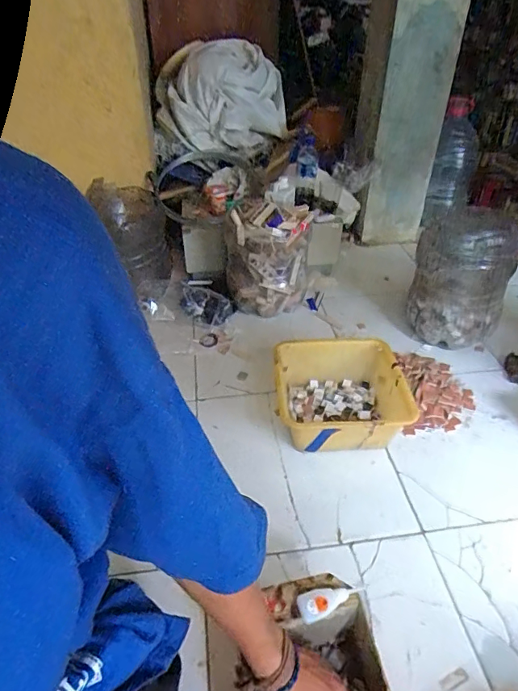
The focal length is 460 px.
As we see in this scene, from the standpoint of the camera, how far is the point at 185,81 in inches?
55.64

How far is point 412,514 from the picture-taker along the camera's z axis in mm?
857

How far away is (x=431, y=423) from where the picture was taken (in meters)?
1.024

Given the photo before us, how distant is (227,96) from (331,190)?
1.418 ft

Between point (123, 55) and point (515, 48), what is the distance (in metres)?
1.771

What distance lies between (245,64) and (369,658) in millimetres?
1556

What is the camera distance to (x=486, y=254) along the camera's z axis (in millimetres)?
1028

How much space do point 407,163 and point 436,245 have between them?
1.966ft

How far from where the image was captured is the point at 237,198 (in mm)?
1421

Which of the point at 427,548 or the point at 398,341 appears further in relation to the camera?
the point at 398,341

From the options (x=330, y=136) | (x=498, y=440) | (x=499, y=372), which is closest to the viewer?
(x=498, y=440)

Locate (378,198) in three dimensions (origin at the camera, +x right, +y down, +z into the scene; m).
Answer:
(0.416, -0.511, 1.600)

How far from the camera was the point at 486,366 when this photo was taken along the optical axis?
1.176 metres

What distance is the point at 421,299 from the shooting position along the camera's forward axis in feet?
3.902

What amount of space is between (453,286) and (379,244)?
0.606 meters

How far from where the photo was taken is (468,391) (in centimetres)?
109.8

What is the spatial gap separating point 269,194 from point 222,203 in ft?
0.513

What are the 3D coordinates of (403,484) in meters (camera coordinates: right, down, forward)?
(0.286, 0.276, 0.909)

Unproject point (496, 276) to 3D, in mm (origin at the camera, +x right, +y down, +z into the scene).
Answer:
(548, -159, 1057)

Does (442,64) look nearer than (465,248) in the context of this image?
No

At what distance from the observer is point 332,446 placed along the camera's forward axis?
3.062ft

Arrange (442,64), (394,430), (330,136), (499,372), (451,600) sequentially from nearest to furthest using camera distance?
(451,600)
(394,430)
(499,372)
(442,64)
(330,136)

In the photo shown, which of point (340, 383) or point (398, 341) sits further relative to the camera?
point (398, 341)
